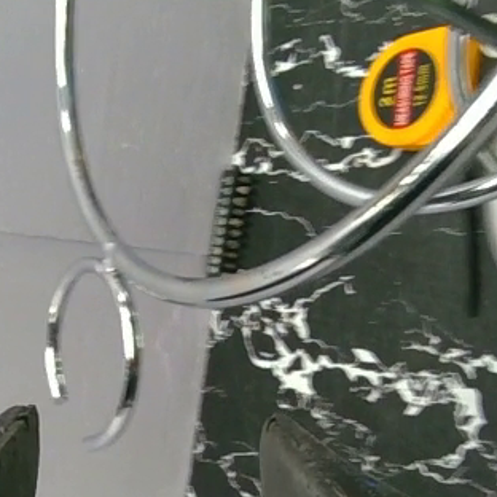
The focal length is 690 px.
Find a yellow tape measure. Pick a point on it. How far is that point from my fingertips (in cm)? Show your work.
Where the fingertips would meet: at (146, 421), depth: about 14.9 cm
Yellow tape measure: at (406, 110), depth: about 34.7 cm
Forward = object depth - fingertip depth = 34.7 - 14.9 = 19.8 cm
Right of the fingertips: about 12.8 cm
Down from the fingertips: about -13.3 cm
Straight-line distance = sqrt(forward^2 + right^2 + down^2) = sqrt(19.8^2 + 12.8^2 + (-13.3)^2) = 27.1 cm
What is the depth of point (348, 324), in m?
0.40
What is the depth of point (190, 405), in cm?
51.6
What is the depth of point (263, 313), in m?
0.46
